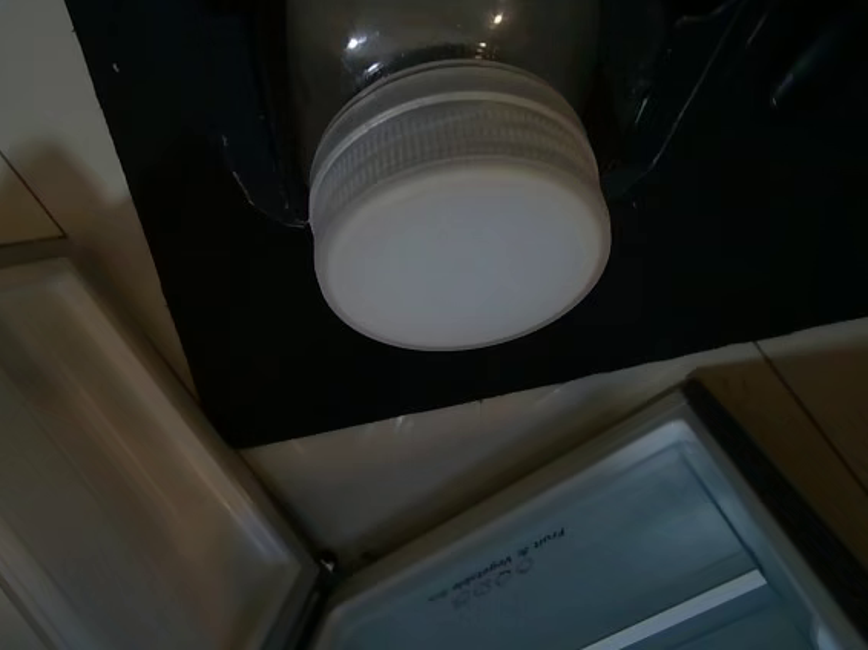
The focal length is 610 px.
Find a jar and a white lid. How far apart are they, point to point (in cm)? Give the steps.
Jar: at (443, 28), depth ≈ 7.0 cm
White lid: at (460, 216), depth ≈ 6.2 cm
Offset across the image ≈ 2.3 cm
Depth offset = 7.0 - 6.2 = 0.8 cm
Total distance = √(offset across the image² + depth offset²) = √(2.3² + 0.8²) = 2.4 cm
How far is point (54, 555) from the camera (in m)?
0.401
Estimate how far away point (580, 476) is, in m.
0.588
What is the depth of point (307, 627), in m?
0.659
